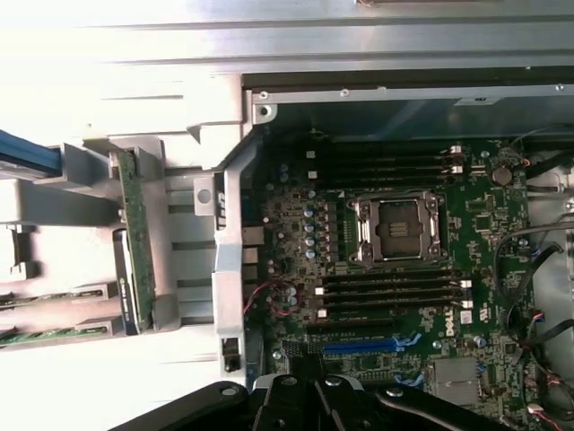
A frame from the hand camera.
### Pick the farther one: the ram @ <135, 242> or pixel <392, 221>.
Of the ram @ <135, 242> and pixel <392, 221>, the one sitting further away is pixel <392, 221>.

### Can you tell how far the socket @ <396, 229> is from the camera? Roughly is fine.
The camera sees the socket @ <396, 229> at a depth of 364 millimetres.

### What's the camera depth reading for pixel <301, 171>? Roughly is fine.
The camera sees pixel <301, 171> at a depth of 364 millimetres.

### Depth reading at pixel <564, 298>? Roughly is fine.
Looking through the camera, pixel <564, 298> is about 385 millimetres away.

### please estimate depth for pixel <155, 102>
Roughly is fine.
In this image, the depth of pixel <155, 102> is roughly 383 millimetres.

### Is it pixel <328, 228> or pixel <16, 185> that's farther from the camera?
Given pixel <328, 228> and pixel <16, 185>, the farther one from the lens is pixel <328, 228>.

